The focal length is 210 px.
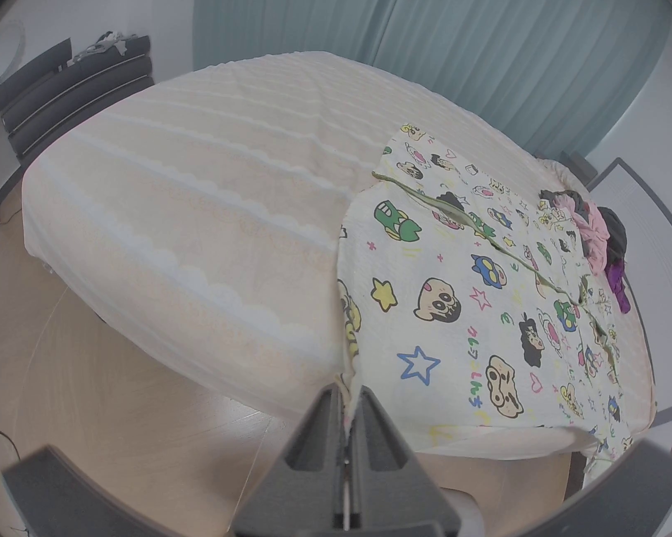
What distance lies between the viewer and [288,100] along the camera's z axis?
0.339 meters

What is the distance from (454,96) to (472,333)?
1.635 m

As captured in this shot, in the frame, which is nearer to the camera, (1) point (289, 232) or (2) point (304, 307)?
(2) point (304, 307)

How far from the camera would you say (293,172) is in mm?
218

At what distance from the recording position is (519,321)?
0.161 meters

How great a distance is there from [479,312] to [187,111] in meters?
0.475

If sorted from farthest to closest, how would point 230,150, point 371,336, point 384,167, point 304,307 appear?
point 384,167 → point 230,150 → point 304,307 → point 371,336

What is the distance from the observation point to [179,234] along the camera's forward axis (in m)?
0.146

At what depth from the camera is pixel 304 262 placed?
15.7 cm

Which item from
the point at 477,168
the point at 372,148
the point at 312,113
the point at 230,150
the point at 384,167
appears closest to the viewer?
the point at 230,150

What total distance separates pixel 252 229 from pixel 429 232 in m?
0.155

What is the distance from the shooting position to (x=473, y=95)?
1005mm

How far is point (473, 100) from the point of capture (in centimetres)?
102.7

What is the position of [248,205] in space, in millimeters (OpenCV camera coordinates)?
(-75, -55, 176)

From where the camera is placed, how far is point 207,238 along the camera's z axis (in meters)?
0.150

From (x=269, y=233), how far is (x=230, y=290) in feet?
0.175

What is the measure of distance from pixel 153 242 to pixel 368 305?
0.555 feet

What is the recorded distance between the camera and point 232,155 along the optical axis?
0.697 feet

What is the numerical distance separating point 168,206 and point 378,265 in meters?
0.182

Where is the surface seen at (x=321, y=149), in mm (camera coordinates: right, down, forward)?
(-20, -153, 258)

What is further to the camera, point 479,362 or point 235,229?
point 235,229

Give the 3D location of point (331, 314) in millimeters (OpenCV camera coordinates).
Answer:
(-3, 31, 142)
